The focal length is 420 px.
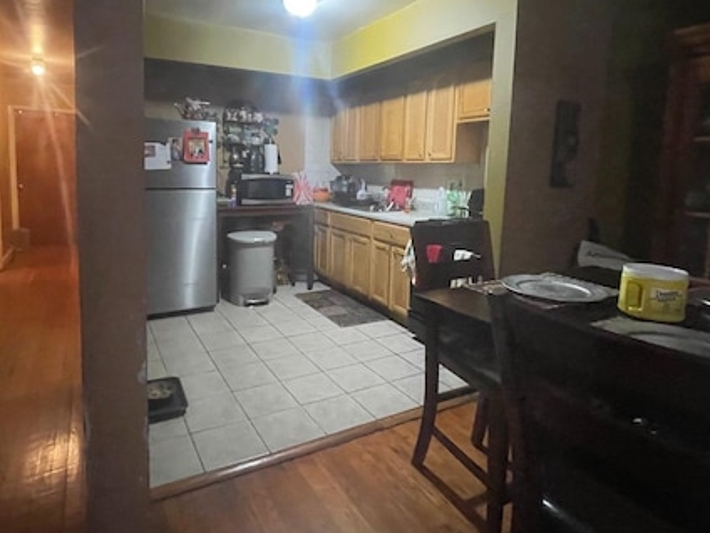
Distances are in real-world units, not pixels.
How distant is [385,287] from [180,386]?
5.50 feet

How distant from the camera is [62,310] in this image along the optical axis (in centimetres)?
334

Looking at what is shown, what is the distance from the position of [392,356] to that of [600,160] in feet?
5.93

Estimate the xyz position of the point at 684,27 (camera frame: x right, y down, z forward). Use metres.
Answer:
(1.79, -1.33, 2.30)

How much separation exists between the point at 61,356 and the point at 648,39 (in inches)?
161

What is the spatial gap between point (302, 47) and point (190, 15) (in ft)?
3.49

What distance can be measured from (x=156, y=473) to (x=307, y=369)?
3.35 ft

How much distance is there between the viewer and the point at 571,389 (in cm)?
76

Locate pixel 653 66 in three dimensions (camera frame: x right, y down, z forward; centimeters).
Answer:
(173, -118, 245)

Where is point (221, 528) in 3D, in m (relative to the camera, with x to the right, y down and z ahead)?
(-0.46, 0.86, 1.49)

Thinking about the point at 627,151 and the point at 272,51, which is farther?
the point at 272,51

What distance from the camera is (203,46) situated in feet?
10.5

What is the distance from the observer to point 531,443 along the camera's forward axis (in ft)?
2.83

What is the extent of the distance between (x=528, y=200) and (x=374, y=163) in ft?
6.57

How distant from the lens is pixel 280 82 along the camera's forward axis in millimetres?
4165

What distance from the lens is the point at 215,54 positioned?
10.7 ft

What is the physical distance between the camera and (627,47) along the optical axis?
2.55 meters

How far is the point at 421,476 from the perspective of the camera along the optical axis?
1786mm

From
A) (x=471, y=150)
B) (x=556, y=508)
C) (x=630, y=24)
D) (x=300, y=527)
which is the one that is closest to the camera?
(x=556, y=508)

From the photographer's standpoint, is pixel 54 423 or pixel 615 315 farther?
pixel 54 423

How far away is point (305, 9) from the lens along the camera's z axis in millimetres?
2525

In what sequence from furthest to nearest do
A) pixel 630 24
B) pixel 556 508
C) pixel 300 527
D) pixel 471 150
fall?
pixel 471 150
pixel 630 24
pixel 300 527
pixel 556 508

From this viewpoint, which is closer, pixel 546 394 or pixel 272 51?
pixel 546 394
